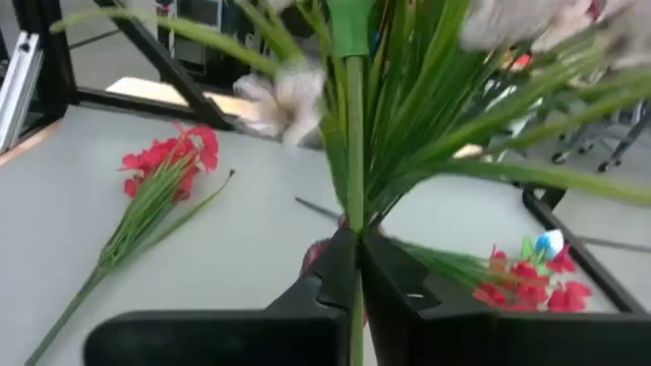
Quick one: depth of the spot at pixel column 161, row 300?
Roughly 267 millimetres.
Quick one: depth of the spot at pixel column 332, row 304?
Roughly 59 millimetres.
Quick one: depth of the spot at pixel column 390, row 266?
Roughly 77 millimetres.
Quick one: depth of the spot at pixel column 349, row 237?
Roughly 96 millimetres.
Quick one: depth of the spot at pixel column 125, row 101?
Roughly 486 millimetres.
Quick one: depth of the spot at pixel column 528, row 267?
Roughly 336 millimetres.
